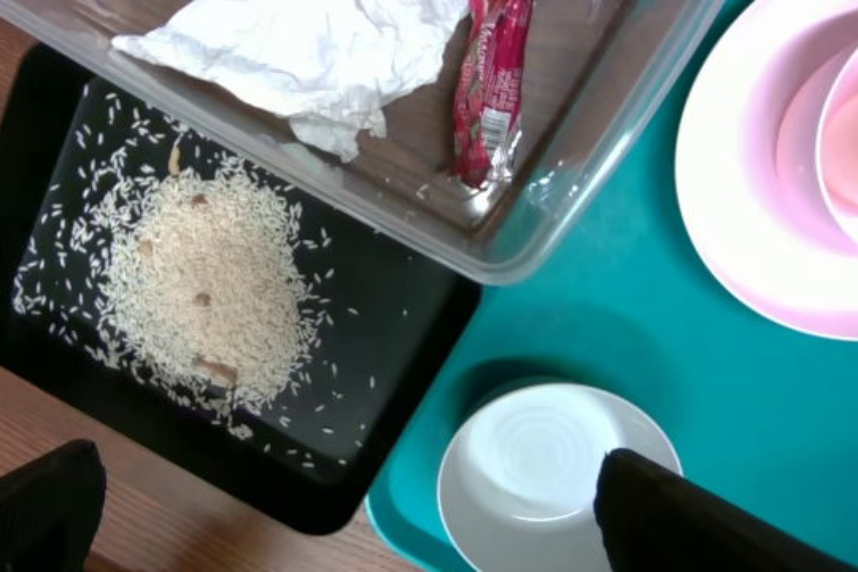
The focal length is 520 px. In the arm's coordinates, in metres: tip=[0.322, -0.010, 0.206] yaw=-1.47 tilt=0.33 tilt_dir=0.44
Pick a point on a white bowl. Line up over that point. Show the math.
White bowl: pixel (529, 447)
Going straight down, the gripper lands at: (396, 287)
Gap right in the image ≈ 0.081 m
Gap up in the image ≈ -0.093 m
Image right, in the arm's axes = (cos(yaw), sin(yaw)) = (cos(-1.47), sin(-1.47)) = (0.101, -0.995)
Image up, in the arm's axes = (-sin(yaw), cos(yaw)) = (0.995, 0.101)
Move = gap right × image right + gap up × image up = 0.081 × (0.101, -0.995) + (-0.093) × (0.995, 0.101) = (-0.084, -0.090) m
Goal = tip + move = (0.322, -0.010) + (-0.084, -0.090) = (0.238, -0.100) m
Length of the move = √((-0.084)² + (-0.090)²) = 0.123 m
Lined up before the move (within 0.02 m)? 0.123 ≥ 0.02, so no
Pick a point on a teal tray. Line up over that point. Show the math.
Teal tray: pixel (625, 323)
Going straight down, the gripper lands at: (396, 287)
Gap right in the image ≈ 0.130 m
Gap up in the image ≈ -0.016 m
Image right, in the arm's axes = (cos(yaw), sin(yaw)) = (cos(-1.47), sin(-1.47)) = (0.101, -0.995)
Image up, in the arm's axes = (-sin(yaw), cos(yaw)) = (0.995, 0.101)
Move = gap right × image right + gap up × image up = 0.130 × (0.101, -0.995) + (-0.016) × (0.995, 0.101) = (-0.003, -0.131) m
Goal = tip + move = (0.322, -0.010) + (-0.003, -0.131) = (0.319, -0.141) m
Length of the move = √((-0.003)² + (-0.131)²) = 0.131 m
Lined up before the move (within 0.02 m)? 0.131 ≥ 0.02, so no
